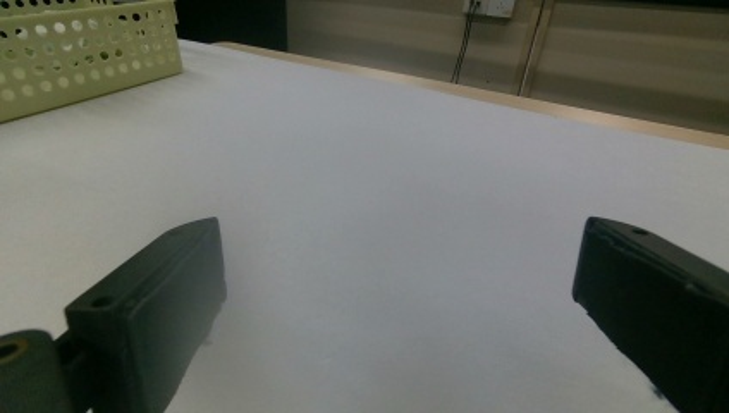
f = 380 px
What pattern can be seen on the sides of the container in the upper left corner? Its sides have rows of round holes.
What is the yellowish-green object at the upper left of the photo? It is a basket, only partly in view.
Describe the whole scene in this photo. A mostly empty white surface fills the view, with a yellowish-green container partly visible at the upper left. Two dark gripper fingers reach in from the left and right sides. Behind the surface's light brown edge are a beige background and a white box with dark cables hanging from it.
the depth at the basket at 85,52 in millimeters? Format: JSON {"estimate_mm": 369}
